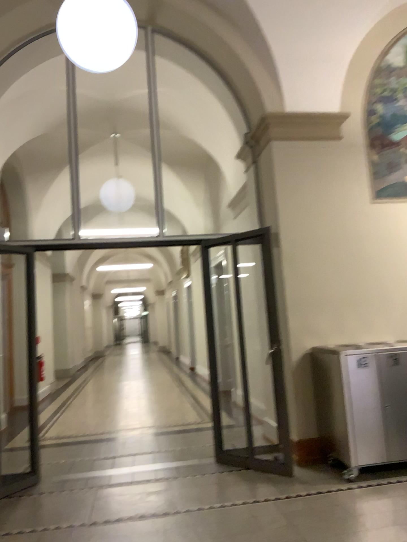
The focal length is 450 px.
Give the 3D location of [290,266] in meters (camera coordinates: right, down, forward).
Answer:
(0.84, 0.02, 4.30)

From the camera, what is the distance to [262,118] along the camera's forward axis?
4547 mm

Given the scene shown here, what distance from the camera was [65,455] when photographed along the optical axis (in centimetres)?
477

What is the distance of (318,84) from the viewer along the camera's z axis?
456 cm

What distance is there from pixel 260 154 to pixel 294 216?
2.31 feet

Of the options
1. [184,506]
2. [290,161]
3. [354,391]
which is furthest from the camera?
[290,161]

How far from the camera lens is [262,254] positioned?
13.9 feet

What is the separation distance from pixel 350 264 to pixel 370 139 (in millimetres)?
1354

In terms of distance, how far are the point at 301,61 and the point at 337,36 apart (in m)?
0.45

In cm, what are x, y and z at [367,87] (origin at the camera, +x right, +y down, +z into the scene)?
(171, -186, 470)

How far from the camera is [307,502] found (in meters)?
3.19

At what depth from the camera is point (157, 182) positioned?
4059mm

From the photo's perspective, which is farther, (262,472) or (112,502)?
(262,472)

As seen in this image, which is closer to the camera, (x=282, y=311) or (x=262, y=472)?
(x=262, y=472)

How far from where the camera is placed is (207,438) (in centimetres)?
489

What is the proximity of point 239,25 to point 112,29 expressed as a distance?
2107 mm

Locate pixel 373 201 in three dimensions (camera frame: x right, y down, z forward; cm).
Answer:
(172, -65, 455)

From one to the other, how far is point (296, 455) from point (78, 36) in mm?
3667

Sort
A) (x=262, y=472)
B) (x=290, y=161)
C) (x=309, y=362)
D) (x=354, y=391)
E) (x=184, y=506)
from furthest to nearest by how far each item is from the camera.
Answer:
1. (x=290, y=161)
2. (x=309, y=362)
3. (x=262, y=472)
4. (x=354, y=391)
5. (x=184, y=506)

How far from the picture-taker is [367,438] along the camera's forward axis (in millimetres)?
3535

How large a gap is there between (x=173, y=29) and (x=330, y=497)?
177 inches

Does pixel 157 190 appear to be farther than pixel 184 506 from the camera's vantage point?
Yes

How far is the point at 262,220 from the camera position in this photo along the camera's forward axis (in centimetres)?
441
